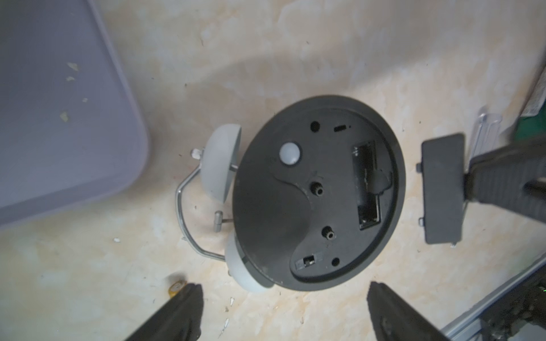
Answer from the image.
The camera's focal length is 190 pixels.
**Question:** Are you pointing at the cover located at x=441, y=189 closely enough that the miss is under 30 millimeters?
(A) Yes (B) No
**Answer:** (B)

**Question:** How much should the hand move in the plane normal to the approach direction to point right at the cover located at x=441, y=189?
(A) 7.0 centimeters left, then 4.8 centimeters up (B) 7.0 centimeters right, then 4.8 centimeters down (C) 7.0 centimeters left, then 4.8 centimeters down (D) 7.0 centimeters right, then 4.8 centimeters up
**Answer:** (D)

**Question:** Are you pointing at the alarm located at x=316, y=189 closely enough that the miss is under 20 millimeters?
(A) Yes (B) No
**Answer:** (B)

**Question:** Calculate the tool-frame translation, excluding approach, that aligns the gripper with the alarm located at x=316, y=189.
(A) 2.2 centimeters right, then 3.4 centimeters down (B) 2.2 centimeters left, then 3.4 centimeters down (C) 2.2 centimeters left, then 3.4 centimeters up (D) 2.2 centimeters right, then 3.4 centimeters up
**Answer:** (D)

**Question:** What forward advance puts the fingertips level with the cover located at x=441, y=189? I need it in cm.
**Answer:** 0.9 centimeters

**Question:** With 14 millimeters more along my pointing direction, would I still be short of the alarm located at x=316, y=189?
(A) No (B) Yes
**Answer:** (B)

